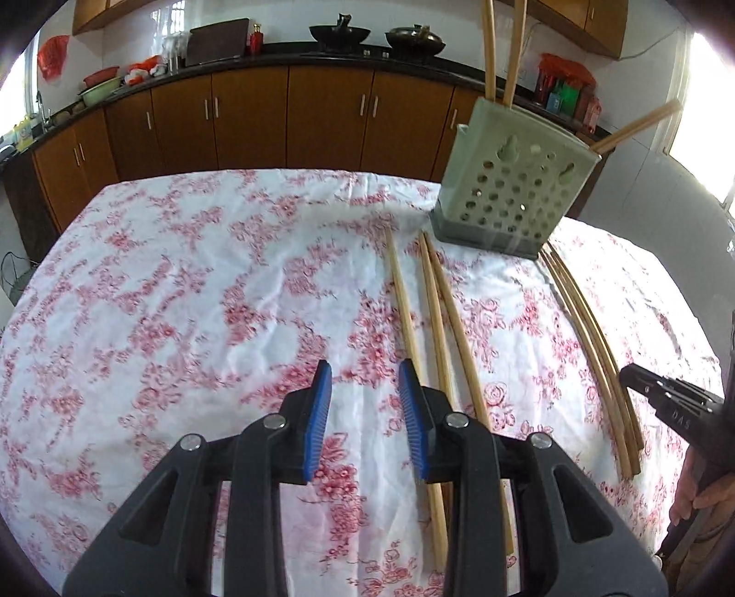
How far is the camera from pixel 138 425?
0.12 meters

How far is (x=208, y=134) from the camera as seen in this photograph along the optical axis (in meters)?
1.08

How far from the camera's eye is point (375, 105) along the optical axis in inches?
42.54

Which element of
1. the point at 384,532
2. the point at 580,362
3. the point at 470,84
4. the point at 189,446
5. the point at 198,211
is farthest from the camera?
the point at 470,84

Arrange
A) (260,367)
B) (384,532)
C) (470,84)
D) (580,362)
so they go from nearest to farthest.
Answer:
1. (384,532)
2. (260,367)
3. (580,362)
4. (470,84)

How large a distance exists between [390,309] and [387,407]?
72 millimetres

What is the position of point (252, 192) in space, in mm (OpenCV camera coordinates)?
(-127, -120, 282)

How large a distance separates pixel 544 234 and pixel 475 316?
0.14 metres

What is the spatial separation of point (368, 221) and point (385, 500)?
236mm

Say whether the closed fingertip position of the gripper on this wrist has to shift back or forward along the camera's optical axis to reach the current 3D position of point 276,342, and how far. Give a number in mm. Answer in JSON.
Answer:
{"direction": "forward", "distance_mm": 41}

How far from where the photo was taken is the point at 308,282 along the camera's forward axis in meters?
0.21

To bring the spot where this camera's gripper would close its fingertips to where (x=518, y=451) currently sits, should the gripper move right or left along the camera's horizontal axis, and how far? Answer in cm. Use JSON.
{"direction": "right", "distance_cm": 4.7}

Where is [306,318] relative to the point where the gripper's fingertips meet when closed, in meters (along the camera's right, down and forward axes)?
(-0.040, -0.022, 0.056)

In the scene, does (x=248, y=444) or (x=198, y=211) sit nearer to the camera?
(x=248, y=444)

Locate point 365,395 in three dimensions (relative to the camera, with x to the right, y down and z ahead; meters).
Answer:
(0.000, 0.055, 0.158)

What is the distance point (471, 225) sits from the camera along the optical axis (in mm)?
253

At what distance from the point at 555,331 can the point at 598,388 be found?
70 millimetres

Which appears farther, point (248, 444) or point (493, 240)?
point (493, 240)

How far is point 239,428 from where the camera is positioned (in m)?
0.13

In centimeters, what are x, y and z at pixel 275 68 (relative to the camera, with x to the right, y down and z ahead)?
(-39.9, -102.6, 88.9)

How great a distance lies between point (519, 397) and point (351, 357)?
120mm

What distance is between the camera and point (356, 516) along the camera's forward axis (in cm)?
11.1

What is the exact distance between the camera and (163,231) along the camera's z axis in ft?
0.74

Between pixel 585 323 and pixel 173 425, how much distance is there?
1.160ft

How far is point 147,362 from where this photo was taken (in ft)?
0.47

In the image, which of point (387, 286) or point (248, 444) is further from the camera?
point (387, 286)

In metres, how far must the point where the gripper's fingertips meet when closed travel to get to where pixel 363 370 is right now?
0.04
